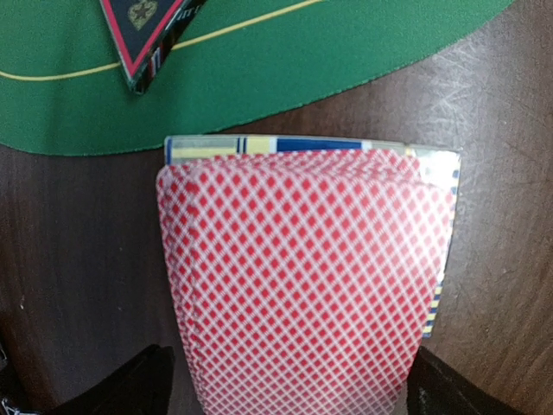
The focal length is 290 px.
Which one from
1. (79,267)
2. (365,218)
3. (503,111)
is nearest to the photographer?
(365,218)

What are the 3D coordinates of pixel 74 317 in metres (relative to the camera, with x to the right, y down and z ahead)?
(-0.113, 0.055, 0.123)

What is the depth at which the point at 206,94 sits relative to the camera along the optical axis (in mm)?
94

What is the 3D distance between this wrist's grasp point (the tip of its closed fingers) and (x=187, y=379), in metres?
0.065

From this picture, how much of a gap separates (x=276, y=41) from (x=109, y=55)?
69 millimetres

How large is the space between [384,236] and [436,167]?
30 mm

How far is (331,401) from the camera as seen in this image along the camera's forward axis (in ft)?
0.266

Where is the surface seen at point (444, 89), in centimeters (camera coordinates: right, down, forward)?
(6.0, -4.7, 9.0)

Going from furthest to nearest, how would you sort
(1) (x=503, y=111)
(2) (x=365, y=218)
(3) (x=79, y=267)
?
(3) (x=79, y=267), (1) (x=503, y=111), (2) (x=365, y=218)

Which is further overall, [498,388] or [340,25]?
[498,388]

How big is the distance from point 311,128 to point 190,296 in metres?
0.067

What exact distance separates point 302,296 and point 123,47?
102 millimetres

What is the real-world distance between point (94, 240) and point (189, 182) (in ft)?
0.261

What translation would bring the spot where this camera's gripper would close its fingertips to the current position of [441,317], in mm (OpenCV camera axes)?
(68, -9, 16)

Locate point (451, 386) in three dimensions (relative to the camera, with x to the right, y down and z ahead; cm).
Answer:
(4.7, 4.8, 6.3)

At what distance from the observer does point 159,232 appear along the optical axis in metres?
0.108

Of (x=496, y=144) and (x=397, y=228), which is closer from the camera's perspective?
(x=397, y=228)

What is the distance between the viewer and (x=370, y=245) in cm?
6.9

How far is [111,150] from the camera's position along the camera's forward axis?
10.0 cm

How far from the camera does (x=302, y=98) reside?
0.303 ft

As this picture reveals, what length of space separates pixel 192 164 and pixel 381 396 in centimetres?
9.3

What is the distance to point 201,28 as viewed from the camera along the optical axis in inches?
3.48

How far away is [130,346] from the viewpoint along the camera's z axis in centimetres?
12.3

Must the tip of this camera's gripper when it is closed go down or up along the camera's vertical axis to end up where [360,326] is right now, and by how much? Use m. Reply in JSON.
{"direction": "up", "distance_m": 0.023}

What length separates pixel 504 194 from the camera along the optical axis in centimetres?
9.6

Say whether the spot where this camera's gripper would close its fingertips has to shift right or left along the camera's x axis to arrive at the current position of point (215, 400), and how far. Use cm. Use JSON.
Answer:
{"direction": "left", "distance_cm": 2.4}

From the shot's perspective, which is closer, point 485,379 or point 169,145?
point 169,145
